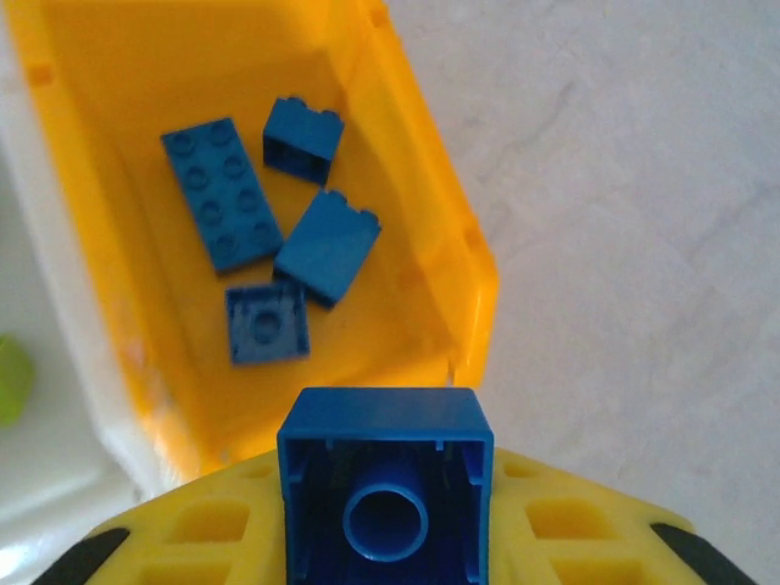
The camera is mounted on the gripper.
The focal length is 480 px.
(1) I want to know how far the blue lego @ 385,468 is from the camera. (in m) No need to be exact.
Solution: 0.08
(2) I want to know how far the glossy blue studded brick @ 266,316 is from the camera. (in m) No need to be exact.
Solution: 0.20
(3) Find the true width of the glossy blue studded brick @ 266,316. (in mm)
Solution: 31
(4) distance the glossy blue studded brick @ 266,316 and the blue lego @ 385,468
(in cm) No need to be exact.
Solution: 13
